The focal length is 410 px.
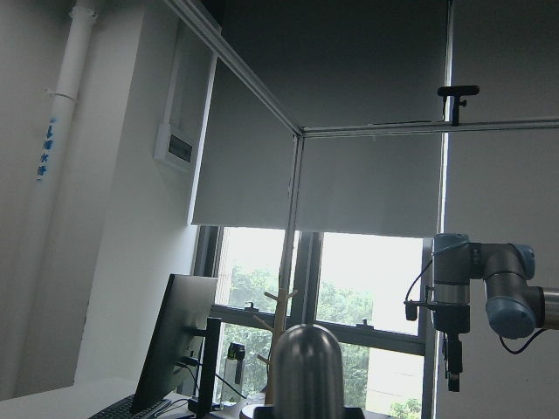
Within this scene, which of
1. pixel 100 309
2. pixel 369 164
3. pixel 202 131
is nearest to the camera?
pixel 100 309

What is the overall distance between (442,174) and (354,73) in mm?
896

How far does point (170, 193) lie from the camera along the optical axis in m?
2.81

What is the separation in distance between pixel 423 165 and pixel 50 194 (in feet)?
7.26

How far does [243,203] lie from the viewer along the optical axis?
9.628 feet

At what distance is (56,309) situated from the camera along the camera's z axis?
7.281 ft

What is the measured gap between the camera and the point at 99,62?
2.50m

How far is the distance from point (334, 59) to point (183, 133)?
1.16 metres

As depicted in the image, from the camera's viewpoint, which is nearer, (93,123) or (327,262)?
(93,123)

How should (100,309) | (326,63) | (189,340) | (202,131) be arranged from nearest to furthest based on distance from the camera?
1. (189,340)
2. (100,309)
3. (326,63)
4. (202,131)

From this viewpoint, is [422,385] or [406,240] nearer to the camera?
[422,385]

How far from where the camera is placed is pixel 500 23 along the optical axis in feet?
7.63

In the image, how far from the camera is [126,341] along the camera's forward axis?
96.03 inches

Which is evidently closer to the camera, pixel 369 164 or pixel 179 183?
pixel 369 164

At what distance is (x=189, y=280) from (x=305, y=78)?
2.14 m

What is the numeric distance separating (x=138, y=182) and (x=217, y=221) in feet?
2.27

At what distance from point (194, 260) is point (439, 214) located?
1.79m

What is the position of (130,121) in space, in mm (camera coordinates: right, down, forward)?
(-886, -535, 2411)

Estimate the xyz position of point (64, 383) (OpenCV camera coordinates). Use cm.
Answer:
(-112.0, 89.3, 210.1)

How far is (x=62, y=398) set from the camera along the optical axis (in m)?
1.29

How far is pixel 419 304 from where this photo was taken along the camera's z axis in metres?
0.92

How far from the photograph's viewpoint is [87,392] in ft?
4.54

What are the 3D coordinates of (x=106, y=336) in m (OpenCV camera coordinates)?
(-0.975, 0.704, 2.290)
